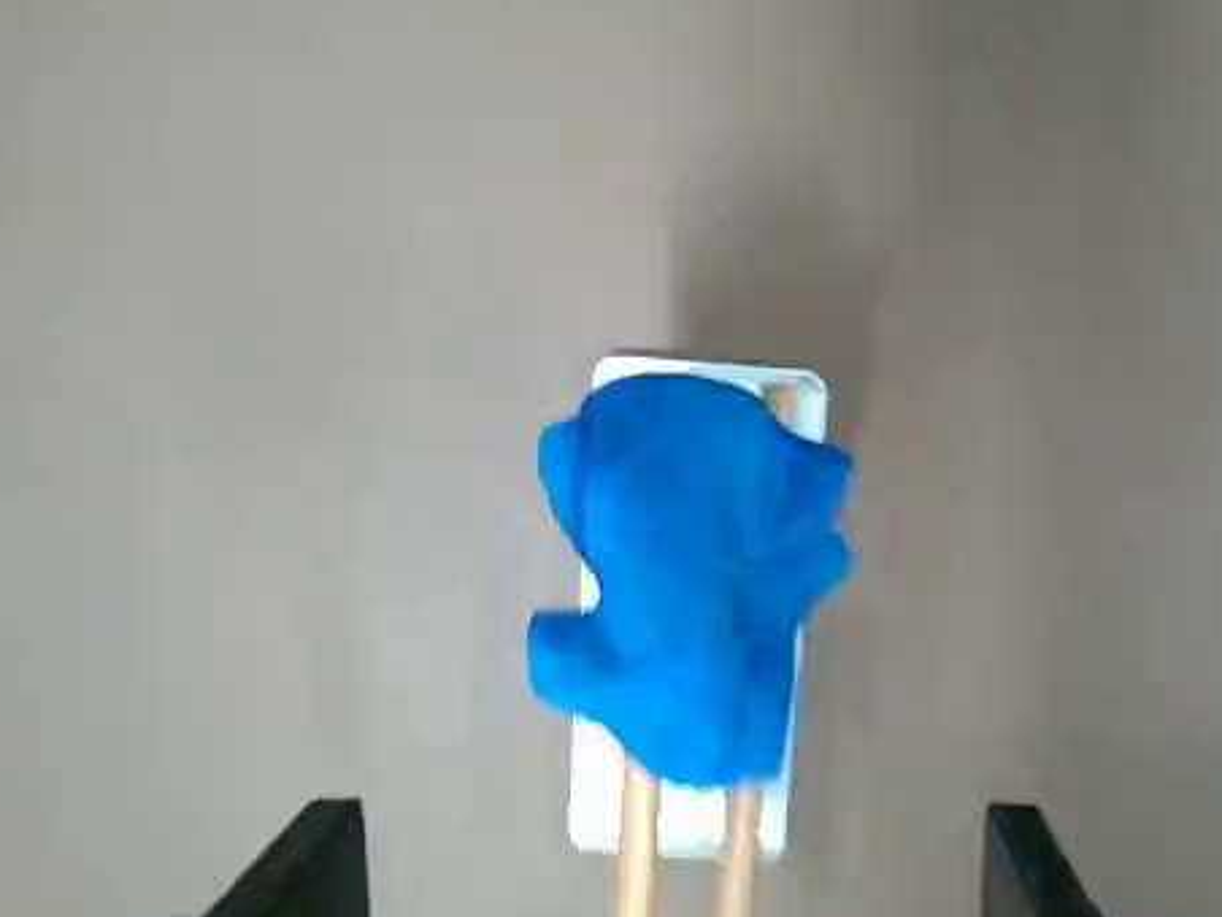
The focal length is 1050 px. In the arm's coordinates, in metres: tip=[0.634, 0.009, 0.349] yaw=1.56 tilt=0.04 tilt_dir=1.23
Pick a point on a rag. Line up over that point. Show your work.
Rag: pixel (688, 561)
Spot straight below the gripper: (701, 568)
Gap right in the image: about -0.004 m
Gap up in the image: about 0.002 m
Image right, in the arm's axes = (cos(yaw), sin(yaw)) = (cos(1.56), sin(1.56)) = (0.011, 1.000)
Image up, in the arm's axes = (-sin(yaw), cos(yaw)) = (-1.000, 0.011)
Move = gap right * image right + gap up * image up = -0.004 * (0.011, 1.000) + 0.002 * (-1.000, 0.011) = (-0.002, -0.004) m
New position = tip + move = (0.634, 0.009) + (-0.002, -0.004) = (0.632, 0.005) m
Length of the move = sqrt((-0.002)^2 + (-0.004)^2) = 0.004 m
Already lined up (within 0.02 m)? 0.004 < 0.02, so yes
